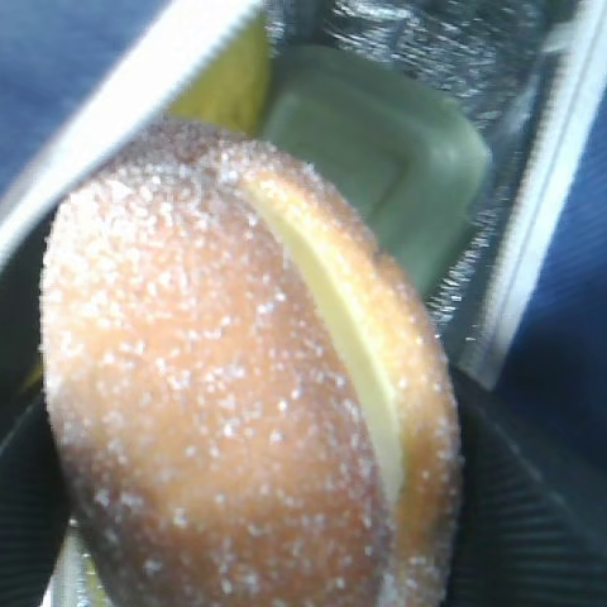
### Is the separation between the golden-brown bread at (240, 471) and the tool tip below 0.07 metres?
yes

